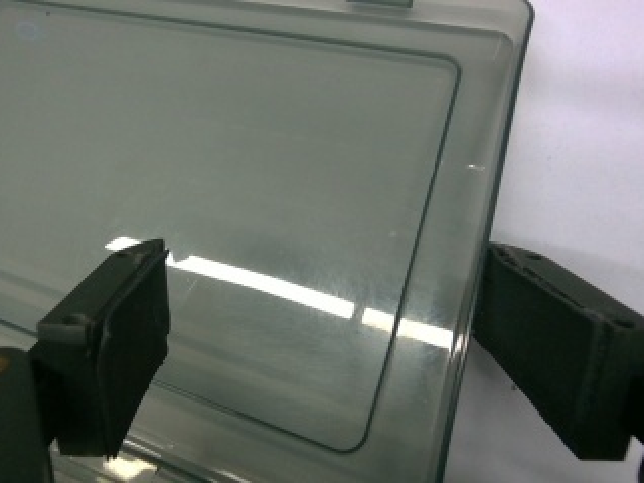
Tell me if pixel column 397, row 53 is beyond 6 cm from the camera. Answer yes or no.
yes

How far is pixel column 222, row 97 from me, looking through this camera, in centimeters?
Estimated at 13.6 cm.

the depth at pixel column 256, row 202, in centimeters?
It's roughly 12.6 cm from the lens.

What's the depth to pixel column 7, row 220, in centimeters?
Roughly 12.5 cm.

